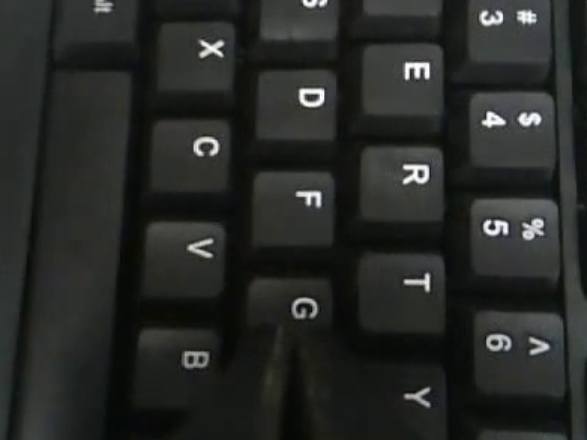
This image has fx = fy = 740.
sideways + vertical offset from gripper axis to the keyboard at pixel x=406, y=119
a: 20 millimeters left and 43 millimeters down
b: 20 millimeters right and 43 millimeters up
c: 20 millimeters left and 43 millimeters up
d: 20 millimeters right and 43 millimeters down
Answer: b
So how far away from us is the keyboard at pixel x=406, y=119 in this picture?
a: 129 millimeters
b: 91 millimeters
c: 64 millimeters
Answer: a
